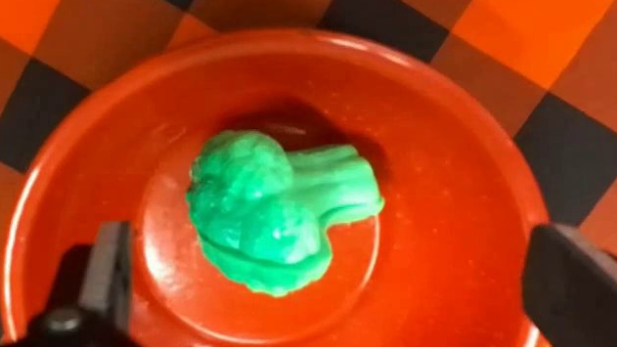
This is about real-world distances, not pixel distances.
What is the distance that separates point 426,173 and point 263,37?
0.259 ft

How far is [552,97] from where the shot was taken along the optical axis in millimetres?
266

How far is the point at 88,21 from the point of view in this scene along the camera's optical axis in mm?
240

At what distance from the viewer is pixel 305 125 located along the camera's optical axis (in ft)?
0.83

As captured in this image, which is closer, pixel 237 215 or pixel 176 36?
pixel 237 215

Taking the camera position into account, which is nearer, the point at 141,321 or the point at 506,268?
the point at 506,268

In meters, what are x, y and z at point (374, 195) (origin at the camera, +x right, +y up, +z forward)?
(0.020, -0.007, 0.229)

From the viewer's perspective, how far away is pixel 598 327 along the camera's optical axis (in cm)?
14.4

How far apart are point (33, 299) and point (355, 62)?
12.1 centimetres

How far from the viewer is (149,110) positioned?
21.2 centimetres

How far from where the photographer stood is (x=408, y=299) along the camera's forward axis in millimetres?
258

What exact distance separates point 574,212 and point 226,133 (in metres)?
0.13

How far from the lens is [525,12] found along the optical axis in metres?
0.26

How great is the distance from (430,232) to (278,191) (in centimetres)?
6.4

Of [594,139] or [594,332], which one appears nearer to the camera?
[594,332]

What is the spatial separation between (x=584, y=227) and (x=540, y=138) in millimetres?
38

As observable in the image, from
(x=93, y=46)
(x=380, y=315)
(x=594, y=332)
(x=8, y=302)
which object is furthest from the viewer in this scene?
(x=380, y=315)

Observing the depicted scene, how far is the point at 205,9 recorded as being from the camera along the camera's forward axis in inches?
9.62

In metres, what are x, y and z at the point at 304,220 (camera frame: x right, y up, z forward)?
(-0.002, -0.014, 0.210)

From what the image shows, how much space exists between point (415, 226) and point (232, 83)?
8.4cm

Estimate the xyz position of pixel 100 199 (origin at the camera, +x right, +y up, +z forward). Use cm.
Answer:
(-7.0, -0.9, 23.5)

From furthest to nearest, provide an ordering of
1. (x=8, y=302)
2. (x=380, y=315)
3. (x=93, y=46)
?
(x=380, y=315) > (x=93, y=46) > (x=8, y=302)

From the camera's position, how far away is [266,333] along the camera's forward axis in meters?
0.27
